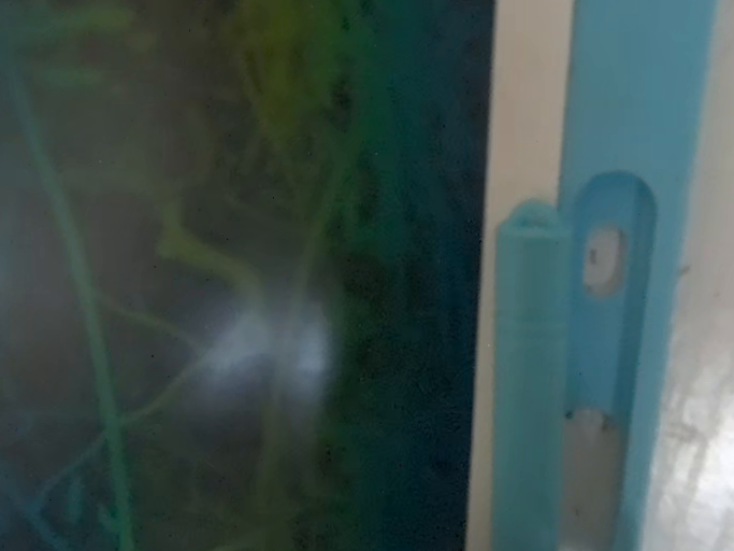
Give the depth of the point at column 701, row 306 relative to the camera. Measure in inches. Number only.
3.5

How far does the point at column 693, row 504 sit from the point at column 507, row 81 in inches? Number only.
2.5

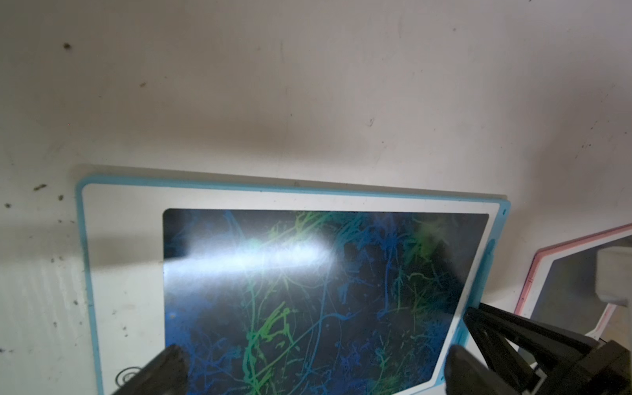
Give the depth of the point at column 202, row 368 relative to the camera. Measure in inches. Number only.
5.9

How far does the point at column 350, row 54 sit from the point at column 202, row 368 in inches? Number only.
7.2

